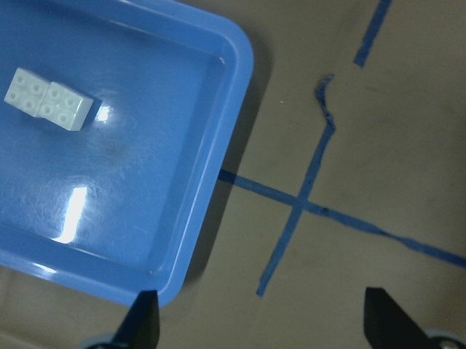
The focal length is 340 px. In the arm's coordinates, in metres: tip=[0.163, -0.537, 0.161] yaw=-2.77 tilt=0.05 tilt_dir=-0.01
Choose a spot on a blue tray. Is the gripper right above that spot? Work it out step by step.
Blue tray: at (104, 201)
Spot straight below the gripper: (255, 222)
Offset right in the picture ≈ -0.145 m
Offset up in the picture ≈ 0.022 m
Picture right, in the arm's axes = (cos(yaw), sin(yaw)) = (cos(-2.77), sin(-2.77)) = (-0.932, -0.363)
Picture up, in the arm's axes = (-sin(yaw), cos(yaw)) = (0.363, -0.932)
Move = offset right * picture right + offset up * picture up = -0.145 * (-0.932, -0.363) + 0.022 * (0.363, -0.932) = (0.143, 0.032) m
New position = tip + move = (0.163, -0.537) + (0.143, 0.032) = (0.306, -0.505) m
Distance to move = sqrt(0.143^2 + 0.032^2) = 0.147 m
Lined up (within 0.02 m)? 0.147 >= 0.02, so no
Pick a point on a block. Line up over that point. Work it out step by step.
Block: at (26, 91)
Spot straight below the gripper: (255, 222)
Offset right in the picture ≈ -0.199 m
Offset up in the picture ≈ 0.125 m
Picture right, in the arm's axes = (cos(yaw), sin(yaw)) = (cos(-2.77), sin(-2.77)) = (-0.932, -0.363)
Picture up, in the arm's axes = (-sin(yaw), cos(yaw)) = (0.363, -0.932)
Move = offset right * picture right + offset up * picture up = -0.199 * (-0.932, -0.363) + 0.125 * (0.363, -0.932) = (0.231, -0.044) m
New position = tip + move = (0.163, -0.537) + (0.231, -0.044) = (0.394, -0.581) m
Distance to move = sqrt(0.231^2 + (-0.044)^2) = 0.235 m
Lined up before the move (within 0.02 m)? 0.235 >= 0.02, so no
